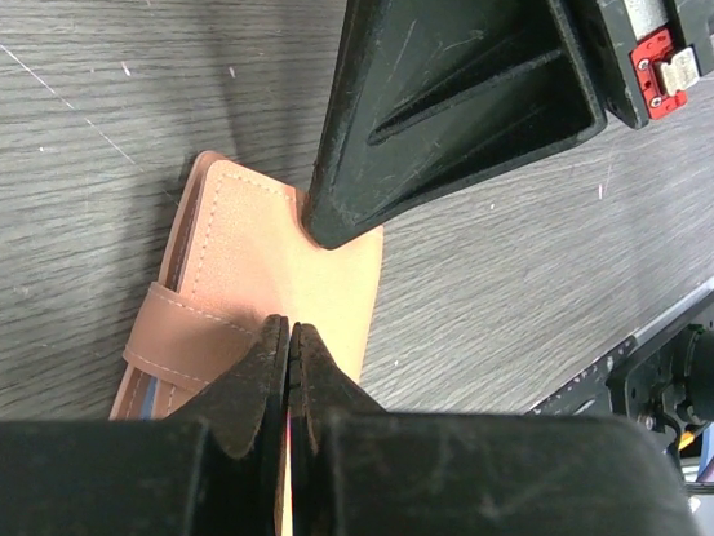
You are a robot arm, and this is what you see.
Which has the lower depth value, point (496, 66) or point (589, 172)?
Point (496, 66).
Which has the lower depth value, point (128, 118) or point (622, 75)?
Point (622, 75).
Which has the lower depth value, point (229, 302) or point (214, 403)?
Point (214, 403).
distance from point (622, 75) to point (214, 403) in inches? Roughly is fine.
Approx. 4 in.
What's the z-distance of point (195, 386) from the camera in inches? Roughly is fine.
Approx. 5 in.
